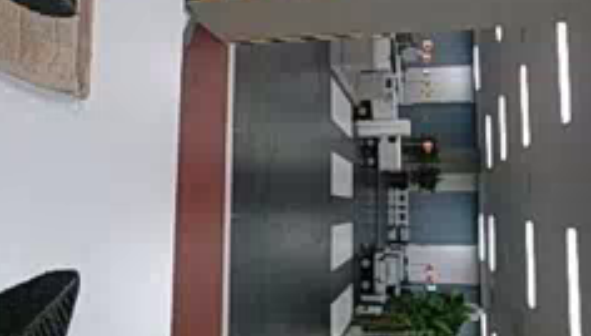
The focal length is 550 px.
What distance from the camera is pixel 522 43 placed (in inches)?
332.15

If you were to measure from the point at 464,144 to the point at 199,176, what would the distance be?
379.81 inches

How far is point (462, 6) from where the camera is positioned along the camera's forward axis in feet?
8.170

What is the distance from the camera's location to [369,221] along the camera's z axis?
10.646m

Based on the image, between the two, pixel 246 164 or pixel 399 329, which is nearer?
pixel 246 164

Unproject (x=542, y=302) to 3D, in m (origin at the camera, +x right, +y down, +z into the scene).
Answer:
(3.415, 1.852, 7.646)

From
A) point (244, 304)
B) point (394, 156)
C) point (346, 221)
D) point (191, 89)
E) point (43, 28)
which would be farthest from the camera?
point (394, 156)

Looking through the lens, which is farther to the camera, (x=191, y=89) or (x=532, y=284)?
(x=532, y=284)

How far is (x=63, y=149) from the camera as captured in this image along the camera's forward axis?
1.515 feet

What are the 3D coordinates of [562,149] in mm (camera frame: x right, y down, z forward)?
(3122, -224, 6384)

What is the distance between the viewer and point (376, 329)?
27.831 ft

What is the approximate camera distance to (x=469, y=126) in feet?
37.862

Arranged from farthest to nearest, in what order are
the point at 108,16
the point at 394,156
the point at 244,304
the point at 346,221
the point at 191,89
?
the point at 394,156 → the point at 346,221 → the point at 244,304 → the point at 191,89 → the point at 108,16

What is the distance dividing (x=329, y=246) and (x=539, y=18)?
172.22 inches

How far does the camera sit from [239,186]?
3439mm

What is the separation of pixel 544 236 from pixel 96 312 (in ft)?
25.386

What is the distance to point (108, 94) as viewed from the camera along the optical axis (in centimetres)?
52.3

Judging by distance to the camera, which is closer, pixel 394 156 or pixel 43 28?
pixel 43 28

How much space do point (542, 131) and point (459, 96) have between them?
166.32 inches

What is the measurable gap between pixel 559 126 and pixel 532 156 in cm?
168.3

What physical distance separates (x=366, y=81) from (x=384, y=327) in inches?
155.30

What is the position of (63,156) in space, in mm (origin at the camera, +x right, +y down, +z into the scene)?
(-198, -10, 462)

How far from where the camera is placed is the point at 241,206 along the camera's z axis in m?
3.474
